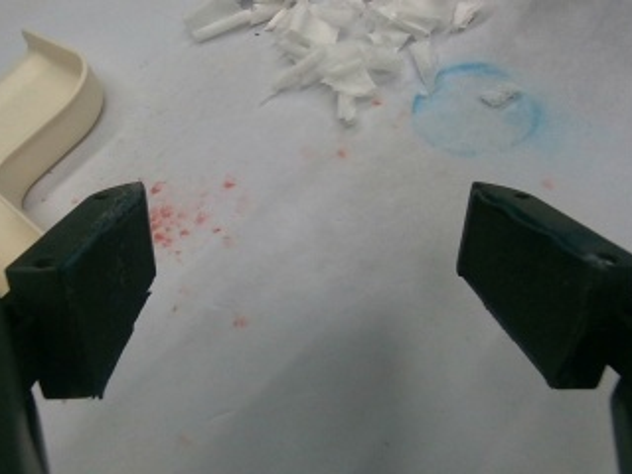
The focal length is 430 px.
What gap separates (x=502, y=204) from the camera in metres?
0.090

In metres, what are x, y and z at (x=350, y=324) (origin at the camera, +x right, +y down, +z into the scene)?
(0.010, 0.026, 0.129)

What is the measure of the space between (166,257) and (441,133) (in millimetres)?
111

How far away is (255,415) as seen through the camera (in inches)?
4.68

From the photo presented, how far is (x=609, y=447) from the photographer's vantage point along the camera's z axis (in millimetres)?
104

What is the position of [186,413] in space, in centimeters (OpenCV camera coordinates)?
(-3.8, 5.2, 12.2)

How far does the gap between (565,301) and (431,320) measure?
0.052m

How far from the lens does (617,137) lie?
149mm

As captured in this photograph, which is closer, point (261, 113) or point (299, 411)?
point (299, 411)

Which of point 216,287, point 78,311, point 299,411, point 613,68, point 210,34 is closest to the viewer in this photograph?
point 78,311

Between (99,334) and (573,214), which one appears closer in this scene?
(99,334)

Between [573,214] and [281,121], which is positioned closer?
[573,214]

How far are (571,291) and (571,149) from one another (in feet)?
0.307

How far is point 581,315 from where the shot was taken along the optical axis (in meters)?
0.074

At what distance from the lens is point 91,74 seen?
0.640 feet

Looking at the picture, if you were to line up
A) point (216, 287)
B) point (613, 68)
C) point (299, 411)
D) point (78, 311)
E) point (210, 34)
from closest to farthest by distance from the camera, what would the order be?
1. point (78, 311)
2. point (299, 411)
3. point (216, 287)
4. point (613, 68)
5. point (210, 34)

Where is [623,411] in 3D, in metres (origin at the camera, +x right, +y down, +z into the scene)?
(0.049, 0.028, 0.072)

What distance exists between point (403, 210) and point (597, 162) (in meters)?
0.063

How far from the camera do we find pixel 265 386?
0.404 feet

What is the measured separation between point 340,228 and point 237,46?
0.409 ft

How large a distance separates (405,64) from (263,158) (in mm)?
74

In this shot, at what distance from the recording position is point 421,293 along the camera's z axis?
13.1 centimetres

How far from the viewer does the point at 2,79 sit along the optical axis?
0.755 feet
